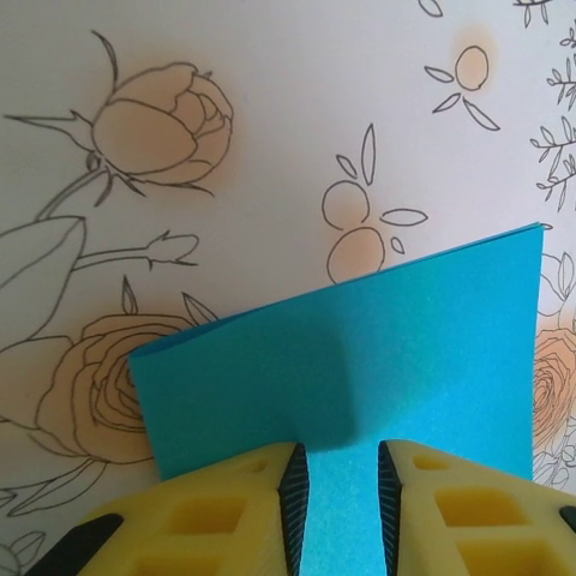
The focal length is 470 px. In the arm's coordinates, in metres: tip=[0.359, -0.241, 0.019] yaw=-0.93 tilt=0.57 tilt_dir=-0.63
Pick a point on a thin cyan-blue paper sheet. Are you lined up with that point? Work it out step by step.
Thin cyan-blue paper sheet: pixel (414, 351)
Going straight down, the gripper lands at: (333, 452)
Error right in the image ≈ 0.021 m
Error up in the image ≈ 0.018 m
Image right, in the arm's axes = (cos(yaw), sin(yaw)) = (cos(-0.93), sin(-0.93)) = (0.598, -0.802)
Image up, in the arm's axes = (-sin(yaw), cos(yaw)) = (0.802, 0.598)
Move = error right · image right + error up · image up = 0.021 · (0.598, -0.802) + 0.018 · (0.802, 0.598) = (0.027, -0.006) m
Goal = tip + move = (0.359, -0.241) + (0.027, -0.006) = (0.386, -0.247) m
Length of the move = √(0.027² + (-0.006)²) = 0.028 m
Lined up (within 0.02 m)? 0.028 ≥ 0.02, so no
